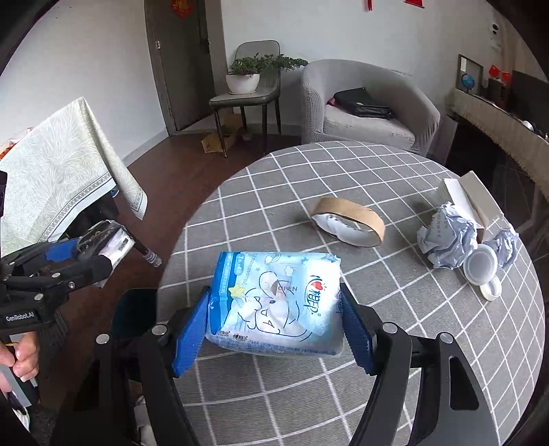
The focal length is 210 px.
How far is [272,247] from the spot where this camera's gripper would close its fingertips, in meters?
0.055

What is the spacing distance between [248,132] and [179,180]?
2.503 feet

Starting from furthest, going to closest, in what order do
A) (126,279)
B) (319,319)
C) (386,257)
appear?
(126,279) > (386,257) > (319,319)

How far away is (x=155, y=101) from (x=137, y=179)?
39.12 inches

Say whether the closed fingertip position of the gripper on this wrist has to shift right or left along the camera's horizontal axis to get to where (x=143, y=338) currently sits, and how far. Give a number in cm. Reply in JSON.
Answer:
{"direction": "left", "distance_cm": 5.2}

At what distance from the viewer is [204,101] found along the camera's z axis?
7.134 feet

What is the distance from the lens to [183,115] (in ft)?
6.513

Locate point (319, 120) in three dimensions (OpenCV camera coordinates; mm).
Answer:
(208, -504, 850)

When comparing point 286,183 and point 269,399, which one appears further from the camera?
point 286,183

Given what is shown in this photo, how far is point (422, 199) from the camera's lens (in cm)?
21.5

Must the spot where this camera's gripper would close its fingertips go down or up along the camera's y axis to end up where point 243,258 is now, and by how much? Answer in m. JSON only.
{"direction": "up", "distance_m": 0.021}

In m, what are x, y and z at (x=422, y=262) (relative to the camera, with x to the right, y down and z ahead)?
(0.135, 0.028, 0.156)

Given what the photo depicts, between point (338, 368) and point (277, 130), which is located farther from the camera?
point (277, 130)

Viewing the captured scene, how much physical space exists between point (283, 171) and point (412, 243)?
17.1 cm

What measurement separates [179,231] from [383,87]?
143.9 centimetres

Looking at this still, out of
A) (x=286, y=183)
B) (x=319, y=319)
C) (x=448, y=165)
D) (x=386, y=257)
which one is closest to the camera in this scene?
(x=319, y=319)

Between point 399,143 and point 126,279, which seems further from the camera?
point 399,143

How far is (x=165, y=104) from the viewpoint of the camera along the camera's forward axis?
171.9 cm

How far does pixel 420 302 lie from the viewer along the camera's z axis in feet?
0.430

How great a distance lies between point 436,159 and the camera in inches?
44.88

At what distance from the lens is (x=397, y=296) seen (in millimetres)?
138

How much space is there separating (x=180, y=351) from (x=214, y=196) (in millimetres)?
189

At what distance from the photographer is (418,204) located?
209 mm

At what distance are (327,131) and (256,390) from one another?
39.17 inches

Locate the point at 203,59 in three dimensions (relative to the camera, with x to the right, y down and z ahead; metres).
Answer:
(-0.860, -2.100, 1.827)

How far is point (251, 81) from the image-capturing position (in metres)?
1.059

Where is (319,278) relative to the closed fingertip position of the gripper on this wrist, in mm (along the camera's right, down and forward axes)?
(23, -12, -23)
